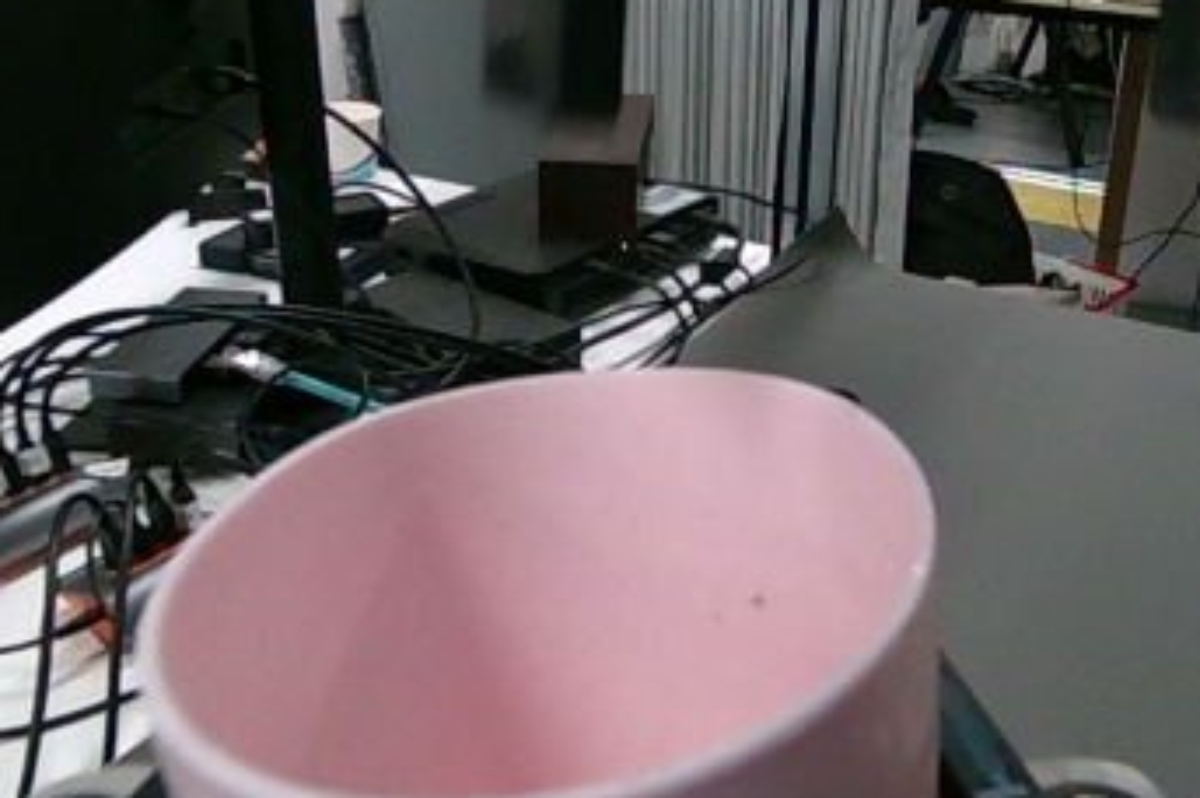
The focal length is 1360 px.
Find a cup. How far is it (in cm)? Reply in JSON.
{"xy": [540, 687], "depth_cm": 14.1}
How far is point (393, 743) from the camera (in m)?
0.131
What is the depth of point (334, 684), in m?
0.127
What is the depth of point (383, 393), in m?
0.851
